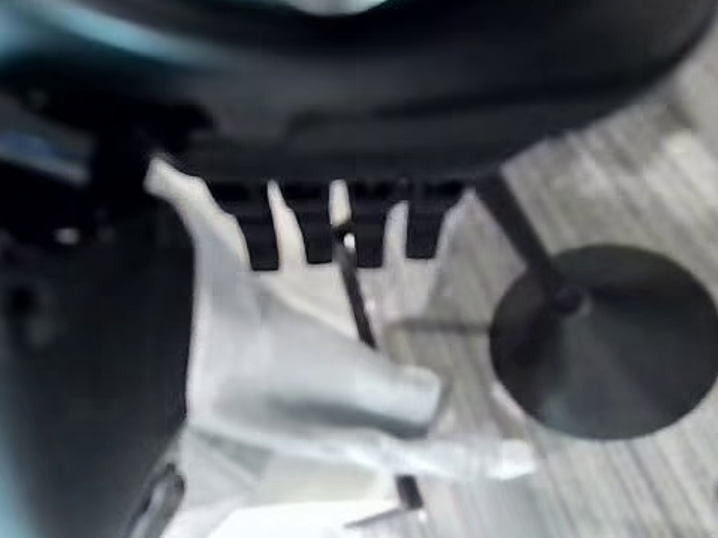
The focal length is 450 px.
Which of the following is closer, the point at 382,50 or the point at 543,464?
the point at 382,50

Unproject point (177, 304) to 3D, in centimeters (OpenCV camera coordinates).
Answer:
(-3.0, 0.6, 7.5)

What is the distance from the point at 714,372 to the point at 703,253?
167mm

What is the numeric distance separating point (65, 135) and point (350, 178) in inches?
1.53

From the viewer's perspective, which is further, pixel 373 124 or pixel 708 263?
pixel 708 263

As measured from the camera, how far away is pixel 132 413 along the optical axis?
70 mm

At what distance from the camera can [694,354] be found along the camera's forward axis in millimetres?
565

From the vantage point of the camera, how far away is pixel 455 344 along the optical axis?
74.1 cm

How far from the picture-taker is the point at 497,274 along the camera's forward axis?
29.31 inches

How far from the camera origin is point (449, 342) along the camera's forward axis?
2.452ft

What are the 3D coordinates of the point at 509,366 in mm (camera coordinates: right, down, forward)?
(226, 148, 677)

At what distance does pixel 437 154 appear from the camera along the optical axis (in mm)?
67

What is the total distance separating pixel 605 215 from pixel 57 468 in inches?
30.50

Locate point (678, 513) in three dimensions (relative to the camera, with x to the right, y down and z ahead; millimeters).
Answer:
(385, 296, 536)

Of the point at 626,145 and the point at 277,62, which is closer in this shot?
the point at 277,62

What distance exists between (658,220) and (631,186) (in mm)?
68

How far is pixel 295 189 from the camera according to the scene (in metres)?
0.117

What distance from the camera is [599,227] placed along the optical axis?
0.700m

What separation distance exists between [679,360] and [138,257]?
2.232 feet

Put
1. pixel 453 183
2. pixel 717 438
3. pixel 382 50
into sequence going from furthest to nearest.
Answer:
pixel 717 438 > pixel 453 183 > pixel 382 50

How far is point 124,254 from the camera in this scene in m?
0.063

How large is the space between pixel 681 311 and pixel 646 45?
0.667 m

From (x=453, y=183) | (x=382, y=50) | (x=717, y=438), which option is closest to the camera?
(x=382, y=50)
